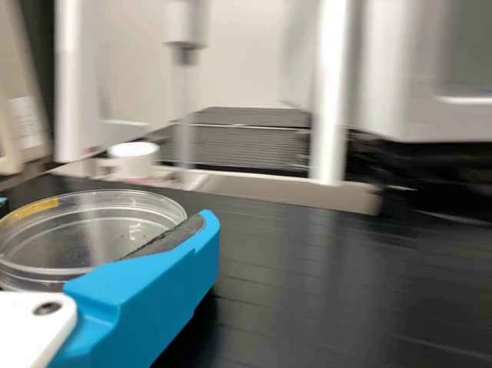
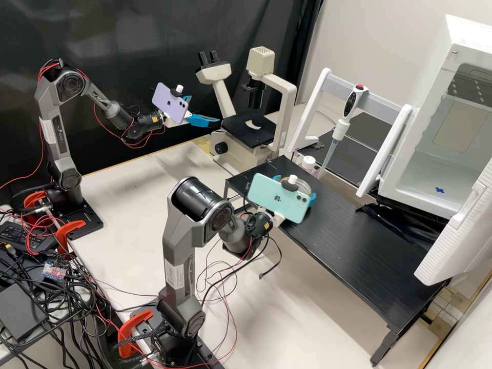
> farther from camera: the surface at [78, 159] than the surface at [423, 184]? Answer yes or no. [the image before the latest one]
Yes
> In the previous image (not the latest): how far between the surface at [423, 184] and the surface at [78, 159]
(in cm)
36.1 centimetres
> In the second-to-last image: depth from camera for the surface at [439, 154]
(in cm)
26.3 centimetres
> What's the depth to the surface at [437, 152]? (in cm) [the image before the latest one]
26.3 centimetres
